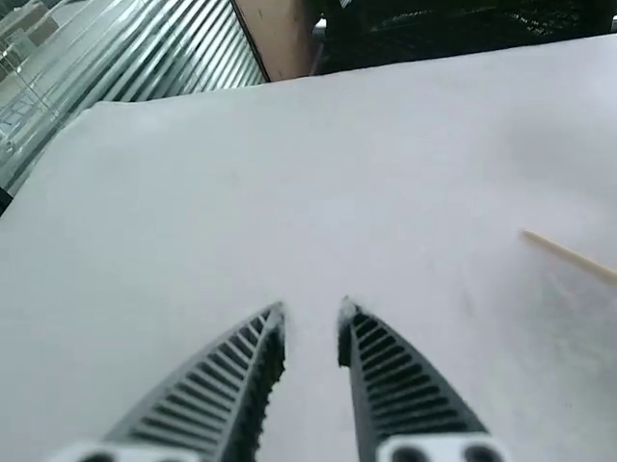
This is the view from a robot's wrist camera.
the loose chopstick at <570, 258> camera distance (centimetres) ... 24.8
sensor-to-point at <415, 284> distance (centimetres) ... 26.2
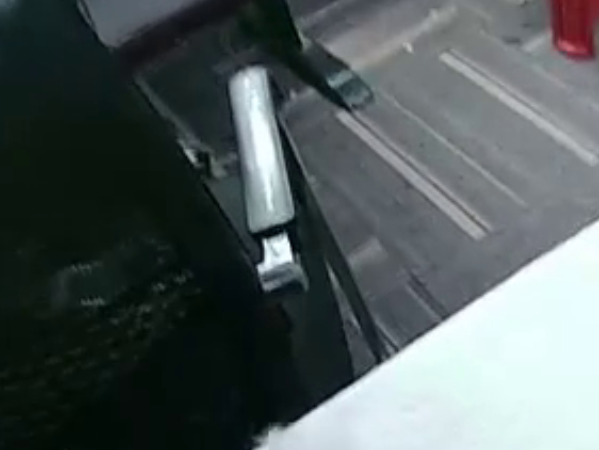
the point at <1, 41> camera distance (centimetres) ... 43.3
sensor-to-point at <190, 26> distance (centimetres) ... 199.9
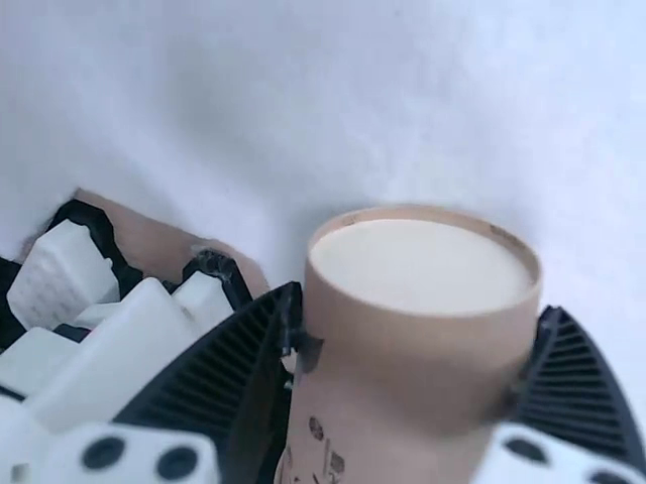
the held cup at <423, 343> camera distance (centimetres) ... 9.8
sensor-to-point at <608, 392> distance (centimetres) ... 8.8
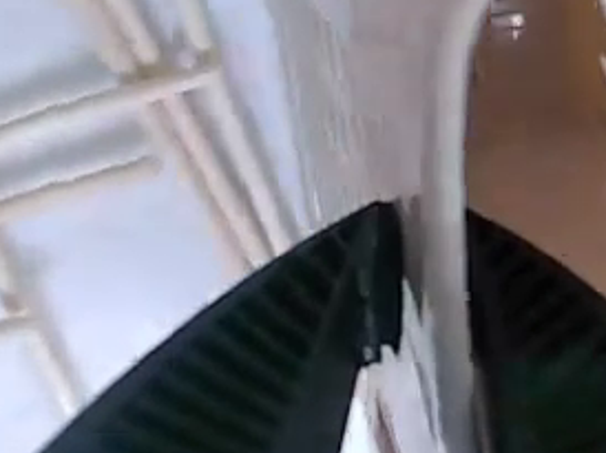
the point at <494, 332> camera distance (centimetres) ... 10.7
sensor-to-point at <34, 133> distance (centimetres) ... 23.7
